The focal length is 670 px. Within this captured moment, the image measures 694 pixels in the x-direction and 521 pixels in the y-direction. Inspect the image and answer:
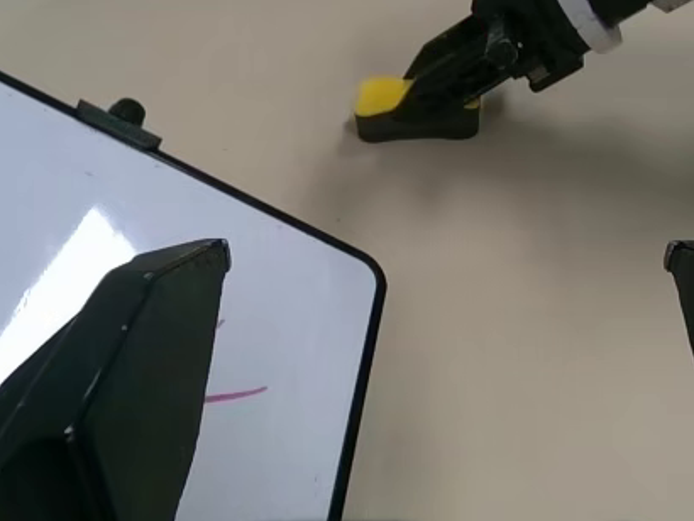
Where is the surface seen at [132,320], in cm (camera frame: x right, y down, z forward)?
(-2.2, 0.6, 7.1)

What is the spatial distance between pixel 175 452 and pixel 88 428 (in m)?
0.021

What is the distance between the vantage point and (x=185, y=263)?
88 mm

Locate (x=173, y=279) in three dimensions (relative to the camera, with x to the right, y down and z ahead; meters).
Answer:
(-0.021, 0.002, 0.083)

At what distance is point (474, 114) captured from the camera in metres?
0.367

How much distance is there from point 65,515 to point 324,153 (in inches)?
14.20

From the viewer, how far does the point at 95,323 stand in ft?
0.234

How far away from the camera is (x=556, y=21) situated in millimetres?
304

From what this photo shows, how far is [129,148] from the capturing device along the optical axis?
24.6 centimetres

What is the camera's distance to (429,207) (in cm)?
36.7

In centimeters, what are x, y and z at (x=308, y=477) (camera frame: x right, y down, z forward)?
(-1.1, 6.5, 20.6)

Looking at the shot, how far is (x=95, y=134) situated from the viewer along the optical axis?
0.243m

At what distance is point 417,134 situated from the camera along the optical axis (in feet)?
1.247

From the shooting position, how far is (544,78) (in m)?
0.331
